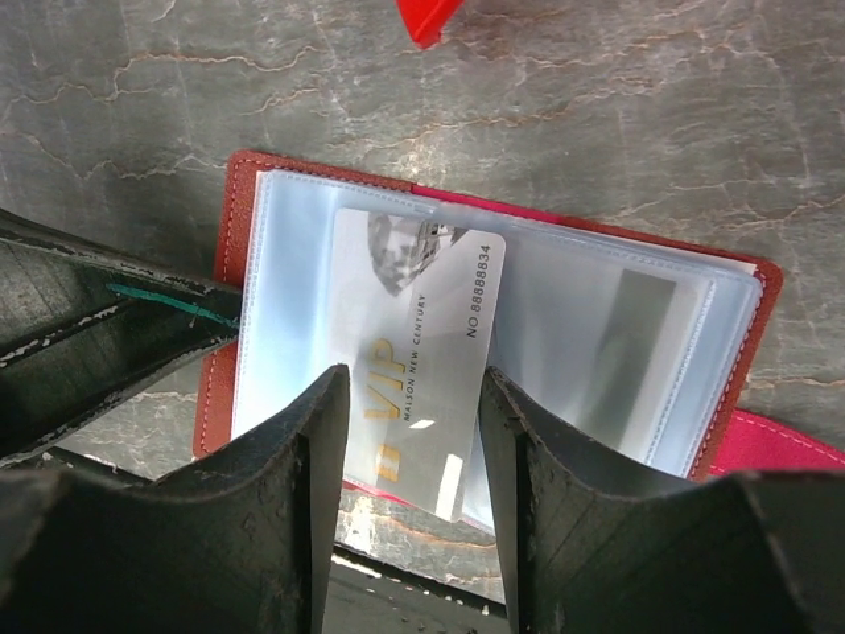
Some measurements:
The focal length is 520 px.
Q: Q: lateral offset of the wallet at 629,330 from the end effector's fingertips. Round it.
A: Roughly 0.06 meters to the right.
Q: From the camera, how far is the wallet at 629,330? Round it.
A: Around 0.14 meters.
